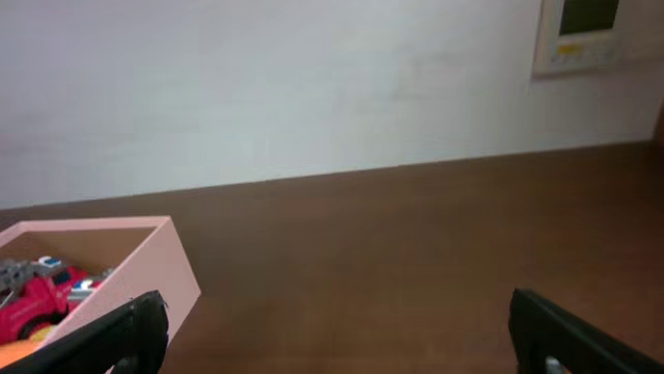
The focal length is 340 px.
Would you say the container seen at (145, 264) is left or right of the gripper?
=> left
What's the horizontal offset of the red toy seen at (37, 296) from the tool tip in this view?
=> left: 0.287 m
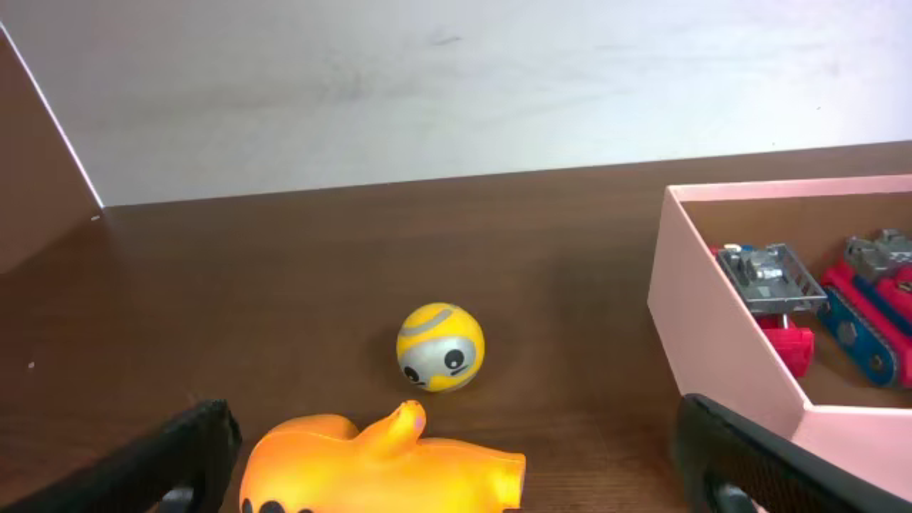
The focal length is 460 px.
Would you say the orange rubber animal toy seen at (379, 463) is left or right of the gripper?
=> left
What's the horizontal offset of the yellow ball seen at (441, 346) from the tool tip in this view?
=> left: 0.010 m
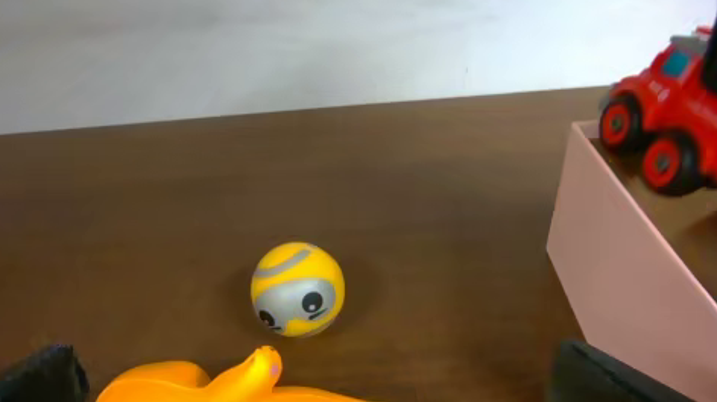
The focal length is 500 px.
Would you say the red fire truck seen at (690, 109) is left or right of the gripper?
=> right
